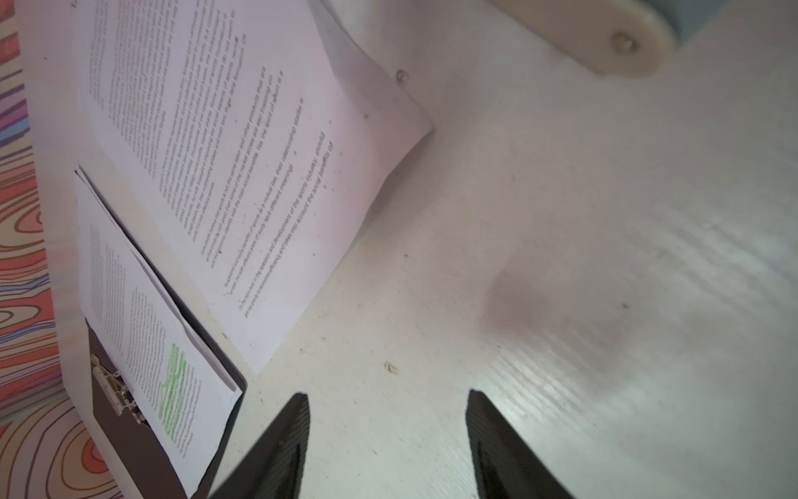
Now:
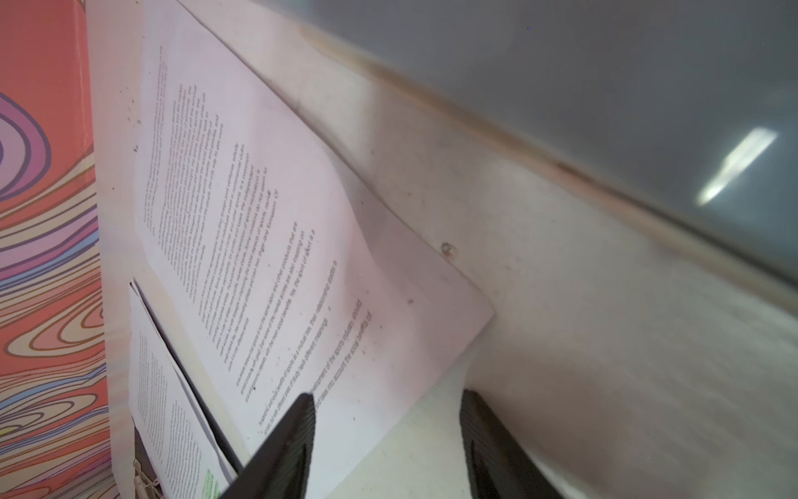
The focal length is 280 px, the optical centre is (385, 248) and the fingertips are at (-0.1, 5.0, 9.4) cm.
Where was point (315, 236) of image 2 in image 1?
[282, 77]
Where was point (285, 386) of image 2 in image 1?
[251, 241]
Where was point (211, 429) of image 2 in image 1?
[175, 304]
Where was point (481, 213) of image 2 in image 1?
[429, 38]
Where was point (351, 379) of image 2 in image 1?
[313, 217]
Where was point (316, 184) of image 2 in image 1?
[286, 22]
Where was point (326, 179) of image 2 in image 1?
[295, 14]
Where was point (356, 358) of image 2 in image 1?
[318, 195]
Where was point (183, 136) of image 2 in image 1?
out of view
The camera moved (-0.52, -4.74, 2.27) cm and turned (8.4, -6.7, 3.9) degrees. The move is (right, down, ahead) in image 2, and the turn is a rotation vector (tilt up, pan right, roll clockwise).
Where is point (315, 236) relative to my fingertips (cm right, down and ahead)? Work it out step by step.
Match in image 1: (282, 77)
Lens distortion: small, but non-square pixels can throw off triangulation
Depth by eye ~ 12.8 cm
Right of the camera = (x - centre x) * depth / focal length = (315 - 385) * 12.8 / 280 = -3.2 cm
Down from the camera = (y - centre y) * depth / focal length = (236 - 248) * 12.8 / 280 = -0.5 cm
Offset = (right, down, depth) - fingertips = (-3.2, -0.5, 12.8) - (-0.1, 5.0, 9.4) = (-3.1, -5.5, 3.4) cm
If I closed now, would that point be between the fingertips? no
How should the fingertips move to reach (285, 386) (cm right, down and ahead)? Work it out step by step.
Match in image 1: (251, 241)
Lens distortion: small, but non-square pixels can throw off triangulation
Depth by eye ~ 16.1 cm
Right of the camera ~ -5.7 cm
Down from the camera ~ 7.4 cm
Offset = (right, down, depth) - fingertips = (-5.7, 7.4, 16.1) - (-0.1, 5.0, 9.4) = (-5.6, 2.4, 6.7) cm
If I closed now, would that point be between the fingertips? no
